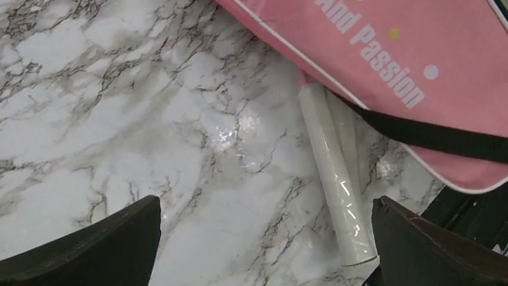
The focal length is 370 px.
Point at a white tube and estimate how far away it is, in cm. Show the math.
Location: (356, 249)
Edge pixels: (313, 83), (360, 262)
Apparent size = √((360 - 313)² + (262 - 83)²) = 185 px
True size ≈ 16.2 cm
Depth = focal length × true size / apparent size = 370 × 16.2 / 185 = 32.4 cm
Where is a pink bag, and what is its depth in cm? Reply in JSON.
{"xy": [384, 11], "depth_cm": 25.3}
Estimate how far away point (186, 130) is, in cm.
34.7
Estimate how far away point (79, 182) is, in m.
0.318
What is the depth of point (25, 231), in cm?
30.2
